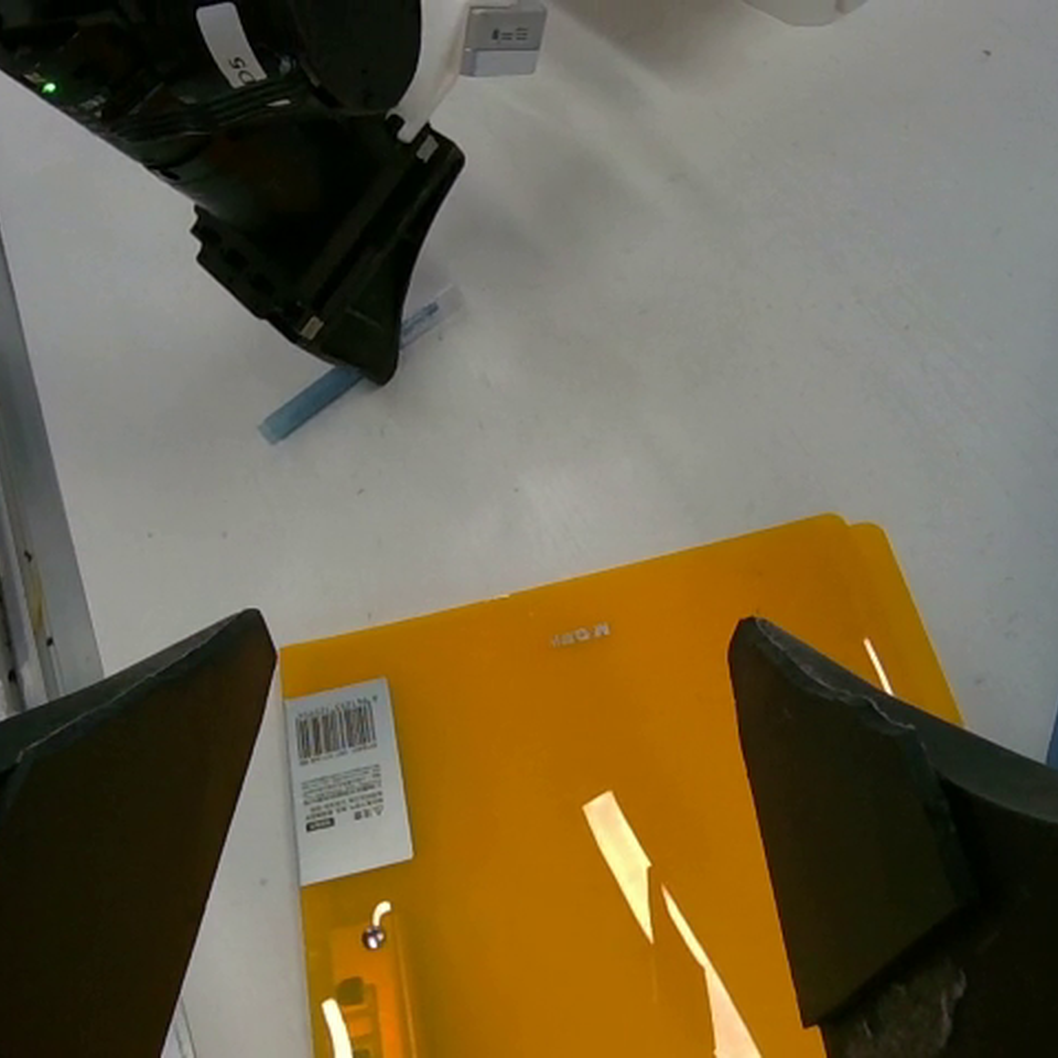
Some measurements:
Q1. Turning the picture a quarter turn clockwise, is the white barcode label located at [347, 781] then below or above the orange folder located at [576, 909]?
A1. Above

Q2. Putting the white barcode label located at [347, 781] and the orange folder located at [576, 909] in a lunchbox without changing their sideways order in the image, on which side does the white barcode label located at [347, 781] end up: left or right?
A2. Left

